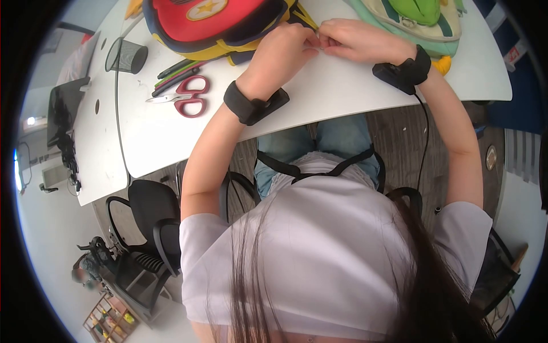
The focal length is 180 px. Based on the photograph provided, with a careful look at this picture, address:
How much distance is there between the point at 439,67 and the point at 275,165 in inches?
15.71

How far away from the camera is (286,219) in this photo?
0.191 meters

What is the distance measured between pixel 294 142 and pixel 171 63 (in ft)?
1.232

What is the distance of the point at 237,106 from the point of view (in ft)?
0.577

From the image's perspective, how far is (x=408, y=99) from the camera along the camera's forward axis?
22.8cm

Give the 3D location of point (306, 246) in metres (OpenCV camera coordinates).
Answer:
(0.020, 0.074, 0.157)

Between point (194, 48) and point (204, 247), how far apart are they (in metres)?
0.268

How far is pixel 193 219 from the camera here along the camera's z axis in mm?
215

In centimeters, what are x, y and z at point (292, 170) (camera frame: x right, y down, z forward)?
(1.3, 0.3, 35.1)

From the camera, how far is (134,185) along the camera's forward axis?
0.743 metres

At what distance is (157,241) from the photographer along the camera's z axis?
0.526 metres

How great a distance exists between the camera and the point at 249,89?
17.2cm

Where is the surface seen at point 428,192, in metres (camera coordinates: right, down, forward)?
(0.952, 0.154, 0.880)

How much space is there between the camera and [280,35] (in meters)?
0.161

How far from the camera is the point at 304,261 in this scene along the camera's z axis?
0.146 metres
